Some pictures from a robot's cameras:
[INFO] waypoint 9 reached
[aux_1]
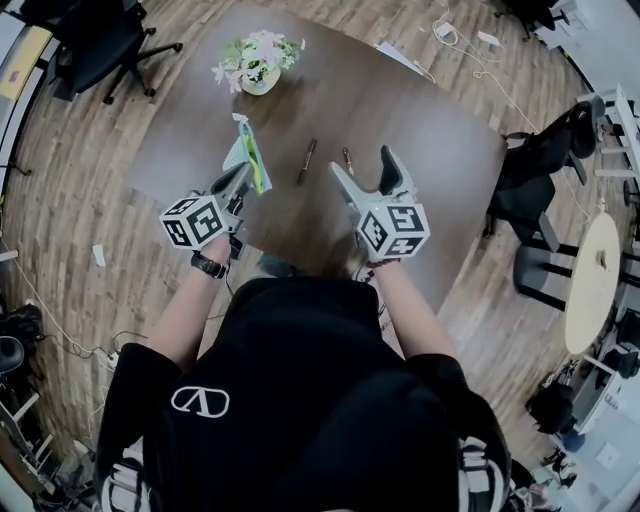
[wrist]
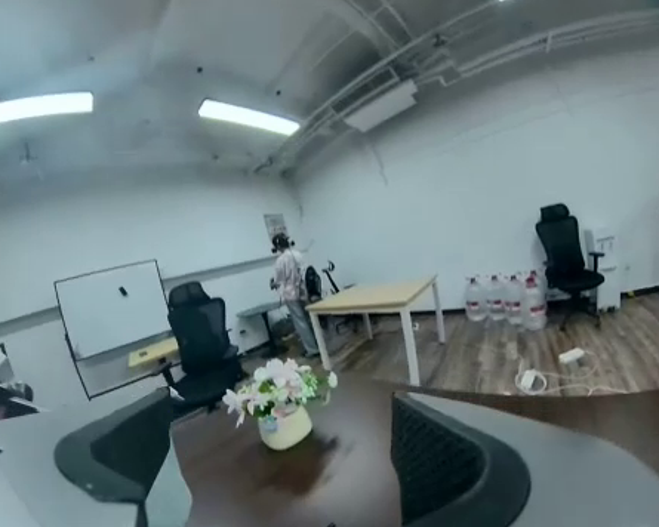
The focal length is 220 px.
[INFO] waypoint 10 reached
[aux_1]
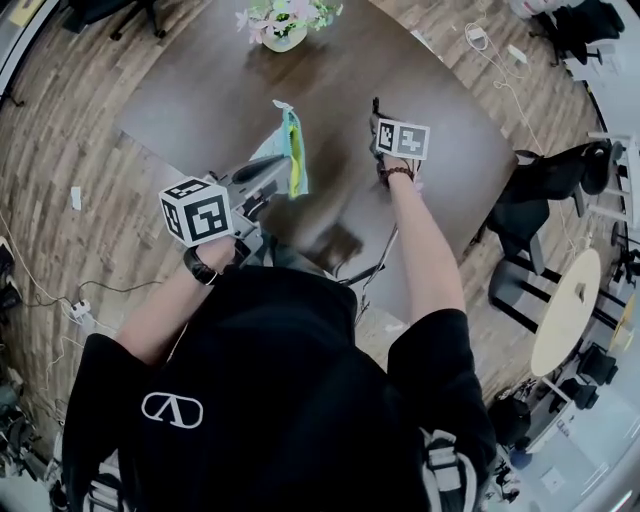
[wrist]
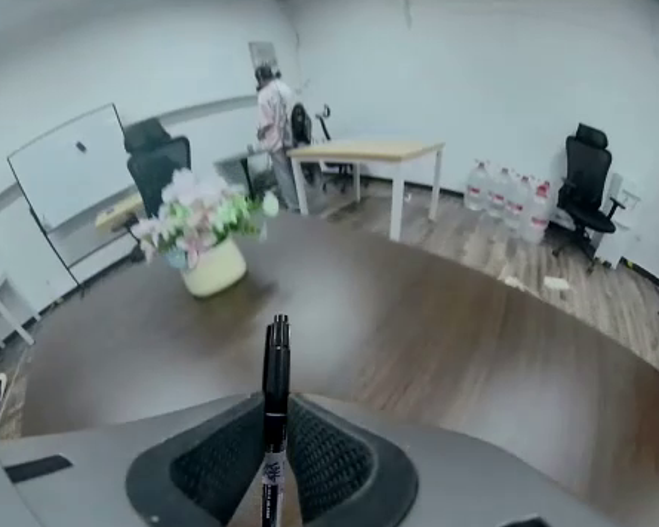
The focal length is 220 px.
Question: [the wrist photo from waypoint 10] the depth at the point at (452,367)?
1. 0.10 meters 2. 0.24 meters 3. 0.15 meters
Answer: 2

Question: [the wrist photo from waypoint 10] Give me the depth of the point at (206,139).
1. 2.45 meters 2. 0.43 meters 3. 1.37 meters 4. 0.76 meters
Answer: 1

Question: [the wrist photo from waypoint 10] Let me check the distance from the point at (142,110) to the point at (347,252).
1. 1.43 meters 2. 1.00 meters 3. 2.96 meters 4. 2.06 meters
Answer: 3

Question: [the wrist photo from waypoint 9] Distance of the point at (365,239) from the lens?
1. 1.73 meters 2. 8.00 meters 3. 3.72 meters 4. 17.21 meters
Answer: 3

